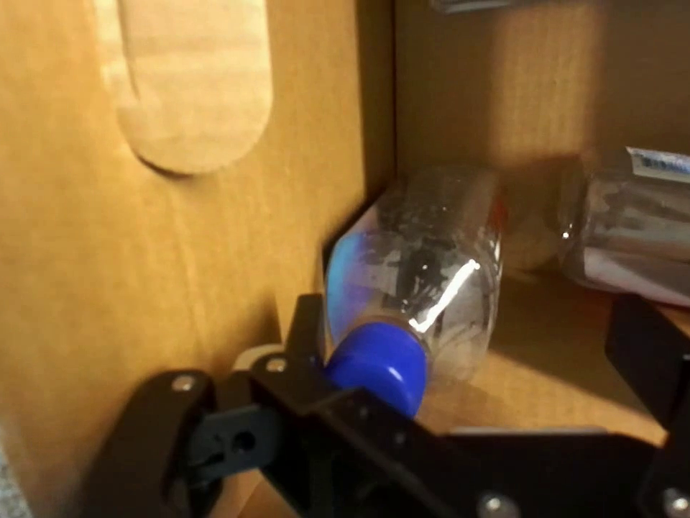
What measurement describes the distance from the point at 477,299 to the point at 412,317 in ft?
0.098

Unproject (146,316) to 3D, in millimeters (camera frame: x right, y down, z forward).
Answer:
(-41, 12, 111)

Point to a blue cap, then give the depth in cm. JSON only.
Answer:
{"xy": [382, 365], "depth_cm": 14.1}

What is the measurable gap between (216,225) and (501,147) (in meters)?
0.195

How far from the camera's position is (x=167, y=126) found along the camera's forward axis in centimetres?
10.1

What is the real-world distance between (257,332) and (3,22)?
102 mm

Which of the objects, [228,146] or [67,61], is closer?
[67,61]

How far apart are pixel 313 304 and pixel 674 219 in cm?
18.1

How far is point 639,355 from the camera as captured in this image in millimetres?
139

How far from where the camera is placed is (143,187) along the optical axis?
0.347 ft

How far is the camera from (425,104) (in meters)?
0.286

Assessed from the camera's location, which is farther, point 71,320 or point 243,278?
point 243,278

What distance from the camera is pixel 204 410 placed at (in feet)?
0.356

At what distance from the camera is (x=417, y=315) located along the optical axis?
0.181 m

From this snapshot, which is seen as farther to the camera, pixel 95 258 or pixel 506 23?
pixel 506 23

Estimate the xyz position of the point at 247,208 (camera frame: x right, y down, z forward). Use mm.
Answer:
(-27, -14, 146)

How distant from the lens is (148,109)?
99 mm

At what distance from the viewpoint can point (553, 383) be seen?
0.660ft
